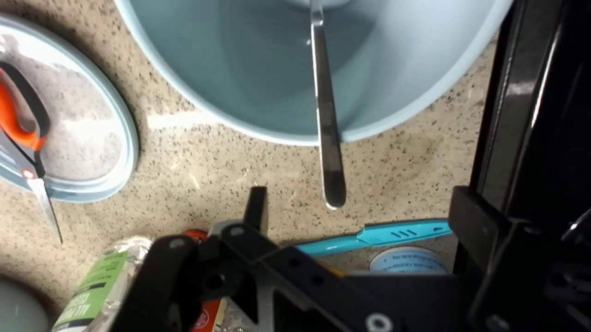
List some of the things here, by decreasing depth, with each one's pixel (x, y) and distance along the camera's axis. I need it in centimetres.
1. white round container: [407, 259], 35.4 cm
2. turquoise plastic knife: [395, 233], 34.7 cm
3. green labeled bottle: [93, 306], 33.9 cm
4. clear lid: [89, 151], 33.3 cm
5. orange handled scissors: [24, 147], 31.6 cm
6. light blue bowl: [246, 63], 22.0 cm
7. silver metal utensil: [318, 31], 20.0 cm

